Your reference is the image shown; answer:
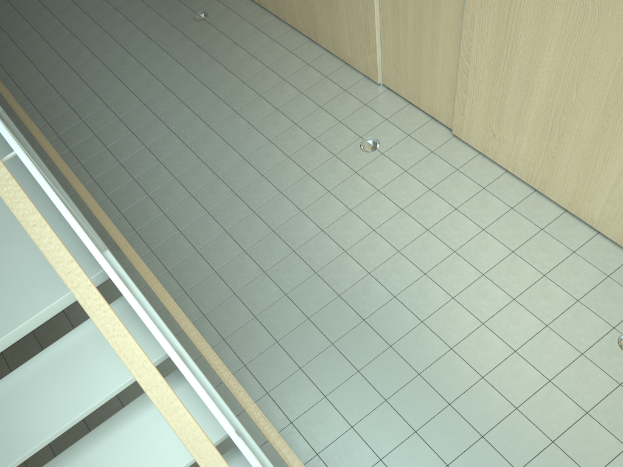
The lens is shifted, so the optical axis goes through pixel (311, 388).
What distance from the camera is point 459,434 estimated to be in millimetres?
3625

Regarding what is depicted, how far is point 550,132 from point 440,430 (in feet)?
7.88

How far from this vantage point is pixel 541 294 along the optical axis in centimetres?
397

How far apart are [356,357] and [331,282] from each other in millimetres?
754

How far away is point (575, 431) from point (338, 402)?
1.64 m

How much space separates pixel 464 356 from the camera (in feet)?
12.7

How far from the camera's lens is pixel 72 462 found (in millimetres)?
2592

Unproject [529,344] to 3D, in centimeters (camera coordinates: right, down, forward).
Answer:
(161, -32, 382)

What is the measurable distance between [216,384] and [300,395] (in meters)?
0.70

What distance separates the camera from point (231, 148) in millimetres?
5230

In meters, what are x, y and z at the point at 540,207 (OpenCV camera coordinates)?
(1.91, -1.51, 4.31)

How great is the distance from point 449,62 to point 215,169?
2.33 m

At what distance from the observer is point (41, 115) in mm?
5987

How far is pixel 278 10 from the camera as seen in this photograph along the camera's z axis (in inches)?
233

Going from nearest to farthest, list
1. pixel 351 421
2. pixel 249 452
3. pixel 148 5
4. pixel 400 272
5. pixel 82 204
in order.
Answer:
1. pixel 249 452
2. pixel 351 421
3. pixel 400 272
4. pixel 82 204
5. pixel 148 5

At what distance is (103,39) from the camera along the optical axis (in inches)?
253

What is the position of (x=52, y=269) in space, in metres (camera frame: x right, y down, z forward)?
(-1.38, -0.63, 2.75)

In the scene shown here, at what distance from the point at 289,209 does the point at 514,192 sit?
1969 millimetres

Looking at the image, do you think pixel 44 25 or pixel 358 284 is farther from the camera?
pixel 44 25

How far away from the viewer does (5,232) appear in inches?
115

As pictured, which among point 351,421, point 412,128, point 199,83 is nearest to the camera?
point 351,421

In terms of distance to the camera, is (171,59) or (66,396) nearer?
(66,396)
